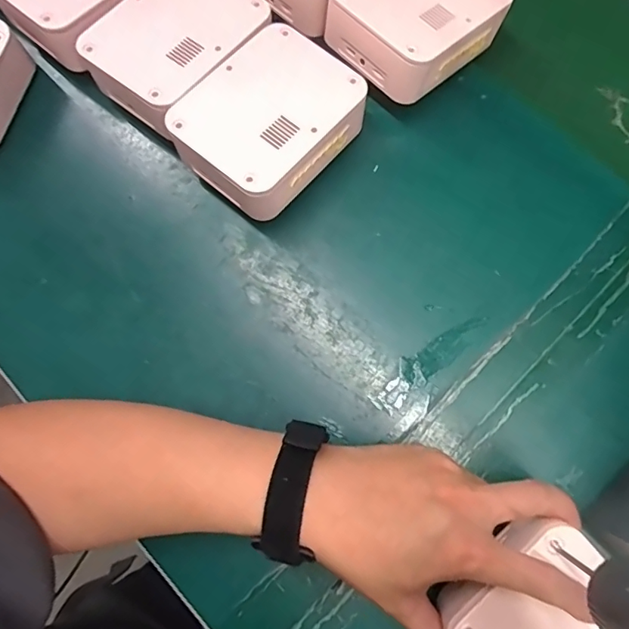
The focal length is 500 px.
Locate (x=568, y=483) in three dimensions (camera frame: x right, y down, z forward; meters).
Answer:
(0.173, 0.114, 0.338)

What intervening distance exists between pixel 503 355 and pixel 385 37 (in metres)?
0.244

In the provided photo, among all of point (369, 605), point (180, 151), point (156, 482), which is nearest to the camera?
point (156, 482)

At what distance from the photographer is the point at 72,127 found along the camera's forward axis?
447 mm

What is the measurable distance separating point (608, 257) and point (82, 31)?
43.1 cm

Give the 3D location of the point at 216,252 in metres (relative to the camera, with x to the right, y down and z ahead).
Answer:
(-0.076, -0.049, 0.398)

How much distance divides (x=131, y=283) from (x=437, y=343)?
0.240 meters

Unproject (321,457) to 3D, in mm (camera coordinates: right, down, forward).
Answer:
(5, 82, 292)

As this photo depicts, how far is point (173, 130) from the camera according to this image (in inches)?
14.00

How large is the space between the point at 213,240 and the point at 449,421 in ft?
0.742

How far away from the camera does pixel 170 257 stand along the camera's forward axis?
15.81 inches

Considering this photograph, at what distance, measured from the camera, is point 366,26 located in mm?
351

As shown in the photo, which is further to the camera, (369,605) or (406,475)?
(369,605)

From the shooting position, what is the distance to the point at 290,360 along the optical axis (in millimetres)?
376

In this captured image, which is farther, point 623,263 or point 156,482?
point 623,263

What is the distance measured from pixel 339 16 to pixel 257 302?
0.731 ft

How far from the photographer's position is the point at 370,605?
0.340 m

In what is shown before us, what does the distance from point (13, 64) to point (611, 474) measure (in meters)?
0.550

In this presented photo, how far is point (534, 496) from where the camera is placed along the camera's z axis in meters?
0.287

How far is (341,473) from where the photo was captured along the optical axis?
284 mm

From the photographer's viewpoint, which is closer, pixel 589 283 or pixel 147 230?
pixel 589 283

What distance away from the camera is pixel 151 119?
0.386 m

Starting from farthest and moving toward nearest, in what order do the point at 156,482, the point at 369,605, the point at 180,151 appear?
the point at 180,151 > the point at 369,605 > the point at 156,482
